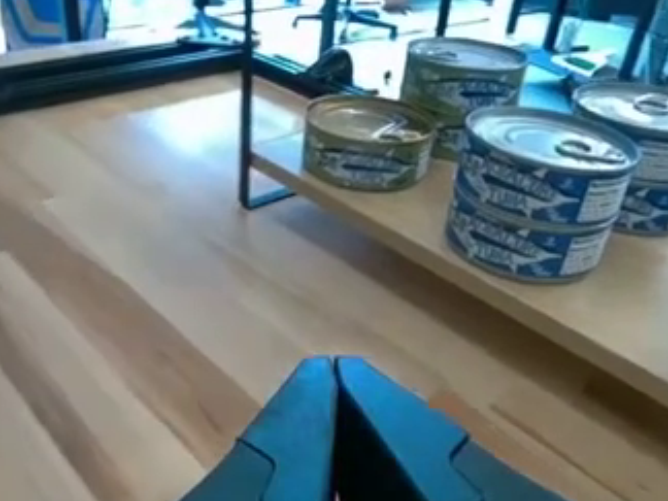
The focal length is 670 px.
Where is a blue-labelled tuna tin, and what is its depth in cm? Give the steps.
Location: (545, 163)
Edges: (462, 150), (628, 183)
Size in pixels = √((628 − 462)² + (183 − 150)²) = 169 px
Physical size ≈ 7.8 cm
Distance from the camera = focal length × physical size / size in pixels = 670 × 7.8 / 169 = 30.9 cm
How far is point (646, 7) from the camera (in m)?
3.29
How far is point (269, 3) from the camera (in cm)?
402.4
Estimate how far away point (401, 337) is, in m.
0.37
